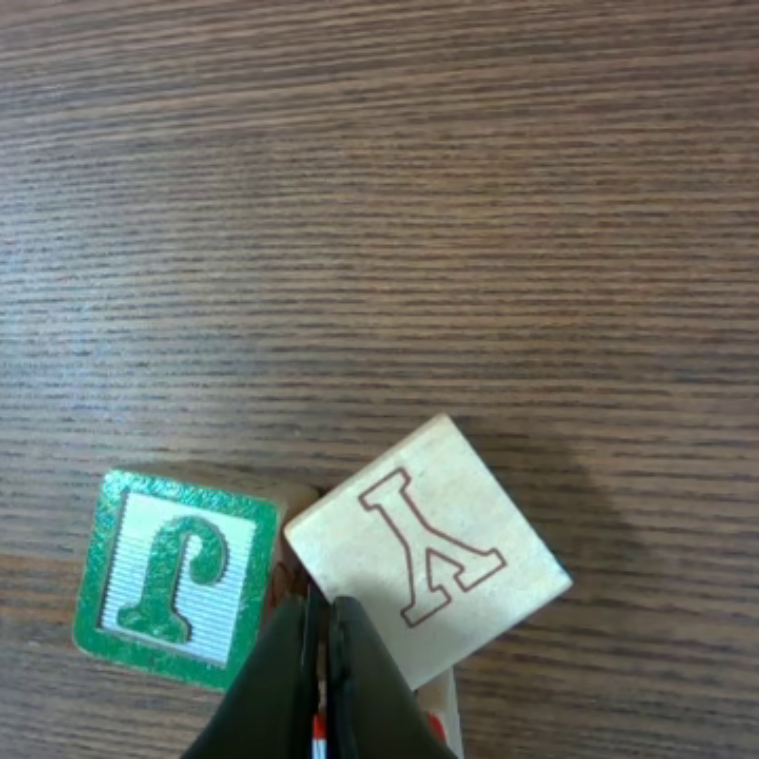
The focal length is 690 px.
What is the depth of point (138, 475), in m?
0.11
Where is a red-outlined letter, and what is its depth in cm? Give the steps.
Location: (433, 547)
Endpoints: (380, 478), (452, 585)
Apparent size = √((452 - 380)² + (585 - 478)²) = 129 px
True size ≈ 1.8 cm
Distance = focal length · true size / apparent size = 690 · 1.8 / 129 = 9.6 cm
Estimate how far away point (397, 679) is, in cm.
6.9
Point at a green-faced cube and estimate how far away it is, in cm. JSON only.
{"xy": [188, 559], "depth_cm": 10.5}
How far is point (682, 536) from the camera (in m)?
0.12
